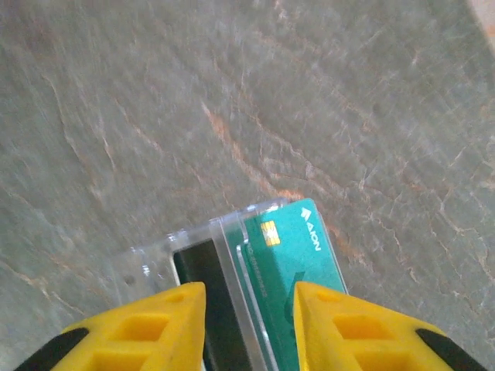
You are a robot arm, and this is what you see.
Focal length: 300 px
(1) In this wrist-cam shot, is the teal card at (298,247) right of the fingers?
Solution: yes
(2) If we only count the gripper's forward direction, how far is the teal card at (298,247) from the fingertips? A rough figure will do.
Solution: 4 cm
